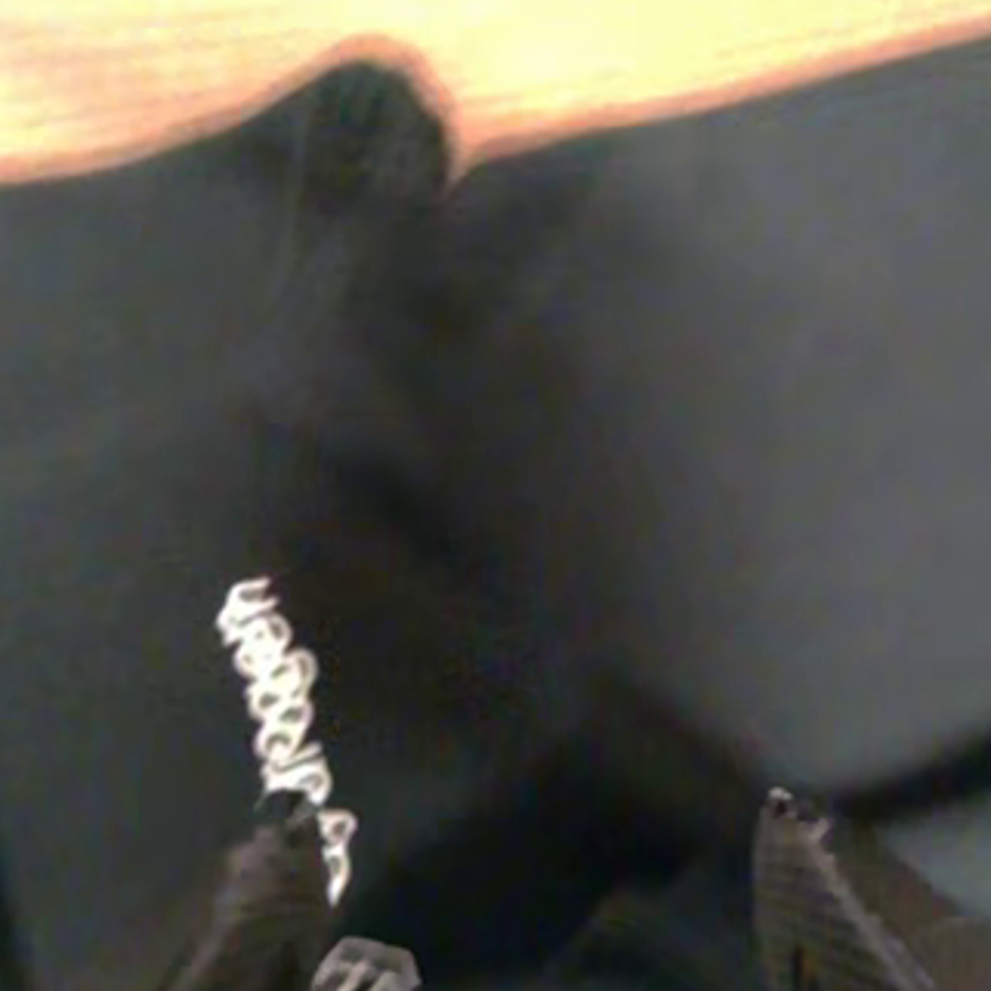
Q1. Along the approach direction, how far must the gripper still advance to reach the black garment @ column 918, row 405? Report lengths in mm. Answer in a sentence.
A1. That'd be 141 mm.

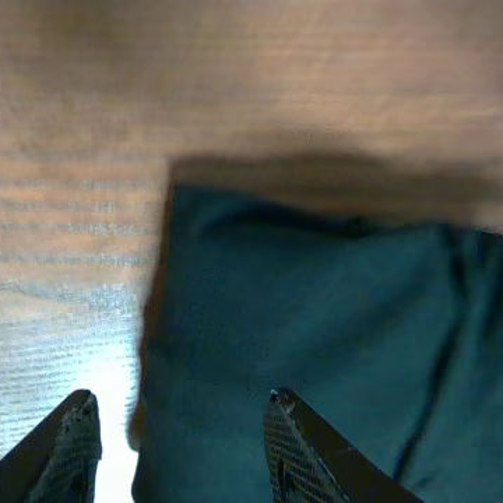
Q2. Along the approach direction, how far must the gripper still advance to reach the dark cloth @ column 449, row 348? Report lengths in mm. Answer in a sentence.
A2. That'd be 78 mm.

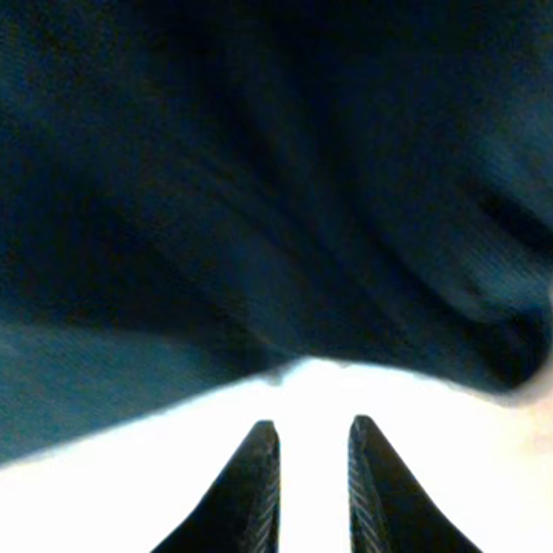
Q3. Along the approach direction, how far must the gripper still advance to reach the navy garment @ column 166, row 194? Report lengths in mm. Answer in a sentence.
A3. That'd be 10 mm.

